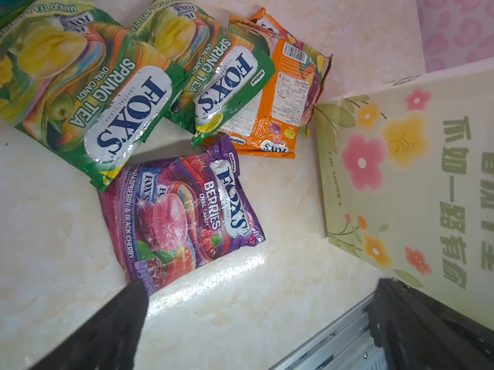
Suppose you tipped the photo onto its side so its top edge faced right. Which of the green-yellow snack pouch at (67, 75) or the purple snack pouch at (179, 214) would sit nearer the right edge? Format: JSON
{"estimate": "the green-yellow snack pouch"}
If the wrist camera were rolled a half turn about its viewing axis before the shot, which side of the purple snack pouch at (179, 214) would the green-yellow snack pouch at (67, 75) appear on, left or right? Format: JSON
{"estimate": "right"}
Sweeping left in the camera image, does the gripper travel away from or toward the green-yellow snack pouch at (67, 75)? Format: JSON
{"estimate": "toward"}
